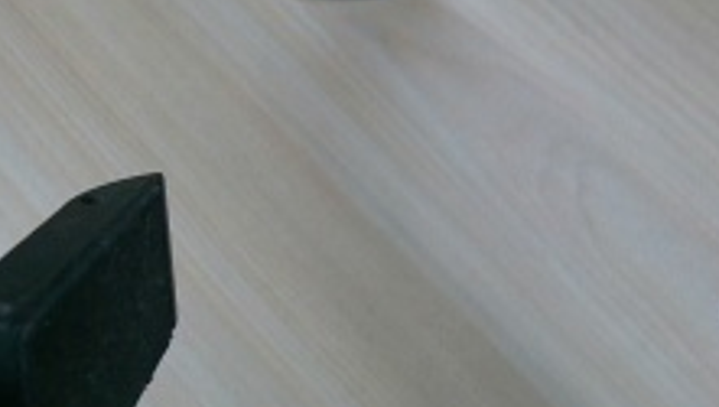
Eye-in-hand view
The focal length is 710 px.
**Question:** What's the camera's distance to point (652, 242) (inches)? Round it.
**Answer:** 10 inches

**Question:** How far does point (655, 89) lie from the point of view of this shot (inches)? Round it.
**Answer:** 10 inches

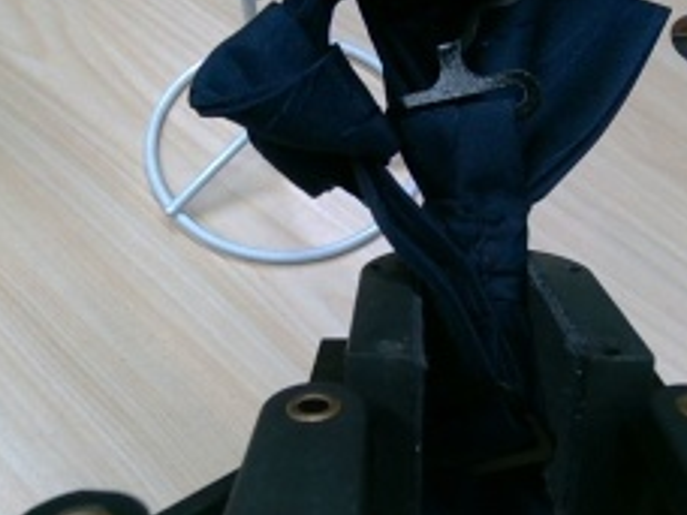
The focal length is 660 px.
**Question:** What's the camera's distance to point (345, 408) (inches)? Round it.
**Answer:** 3 inches

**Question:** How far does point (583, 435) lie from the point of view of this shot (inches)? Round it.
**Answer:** 3 inches

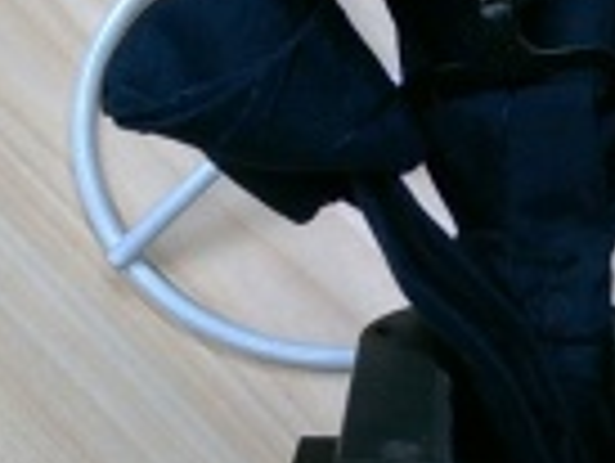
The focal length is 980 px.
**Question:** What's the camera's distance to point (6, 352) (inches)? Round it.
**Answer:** 9 inches

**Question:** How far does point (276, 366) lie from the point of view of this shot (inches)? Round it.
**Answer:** 9 inches

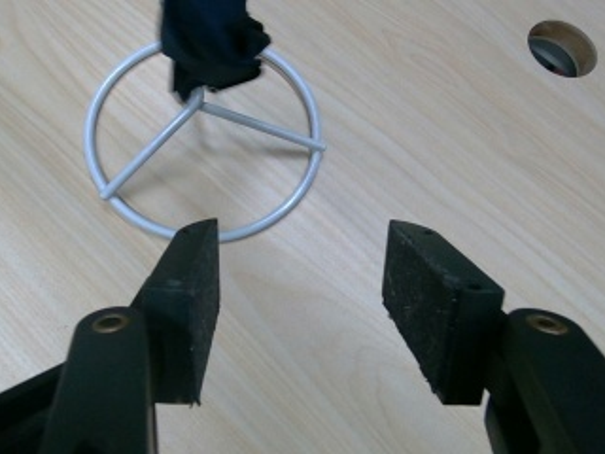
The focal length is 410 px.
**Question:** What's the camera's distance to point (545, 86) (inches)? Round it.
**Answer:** 11 inches

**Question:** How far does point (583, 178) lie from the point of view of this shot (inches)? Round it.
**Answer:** 11 inches

